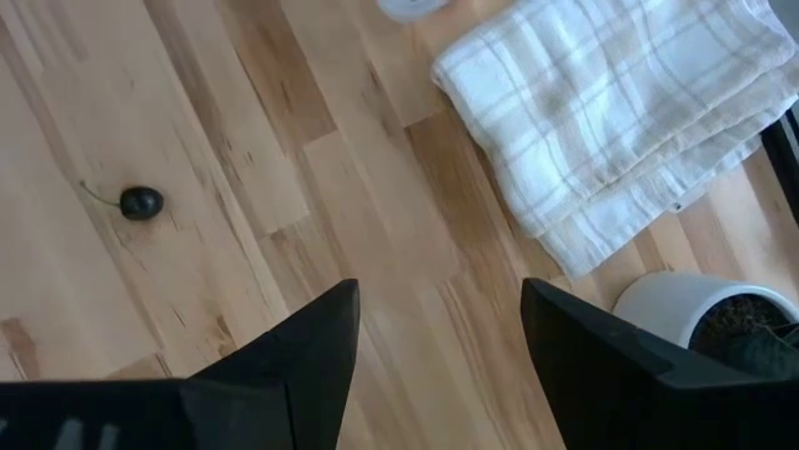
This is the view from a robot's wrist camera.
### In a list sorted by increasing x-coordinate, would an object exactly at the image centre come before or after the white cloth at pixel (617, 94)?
Before.

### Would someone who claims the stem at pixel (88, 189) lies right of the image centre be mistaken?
Yes.

